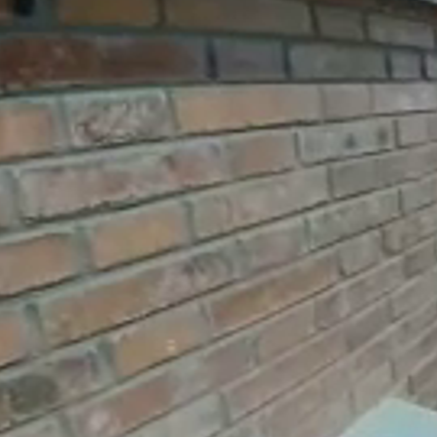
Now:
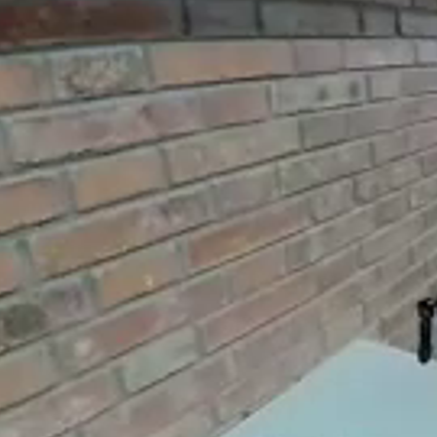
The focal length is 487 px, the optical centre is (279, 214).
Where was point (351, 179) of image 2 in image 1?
[379, 230]
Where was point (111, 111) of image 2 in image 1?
[132, 161]
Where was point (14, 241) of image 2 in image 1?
[22, 304]
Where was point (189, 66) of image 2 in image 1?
[214, 112]
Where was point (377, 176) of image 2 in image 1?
[405, 226]
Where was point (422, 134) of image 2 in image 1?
out of view
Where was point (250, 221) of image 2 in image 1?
[278, 278]
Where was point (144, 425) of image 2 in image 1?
out of view
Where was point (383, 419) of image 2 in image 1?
out of view
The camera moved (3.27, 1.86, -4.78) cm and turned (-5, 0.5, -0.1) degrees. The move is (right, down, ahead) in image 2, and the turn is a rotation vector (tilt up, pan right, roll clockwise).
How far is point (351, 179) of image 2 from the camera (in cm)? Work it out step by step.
In image 1: (379, 230)
Lens distortion: small
With the camera's turn undone = (379, 230) rotated by (5, -0.5, 0.1) degrees = (375, 188)
Parallax in x = 375 − 351 = 24 px
Pixels from centre = 375 − 279 = 96 px
Depth = (focal length × move right − pixels from centre × move ahead) ÷ parallax = (487 × 3.27 − 96 × (-4.78)) ÷ 24 = (1592.49 − (-458.88)) ÷ 24 = 2051.37 ÷ 24 = 85.5 cm
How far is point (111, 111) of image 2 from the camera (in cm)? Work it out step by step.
In image 1: (132, 161)
Lens distortion: too large to triangulate
Depth ≈ 51.7 cm
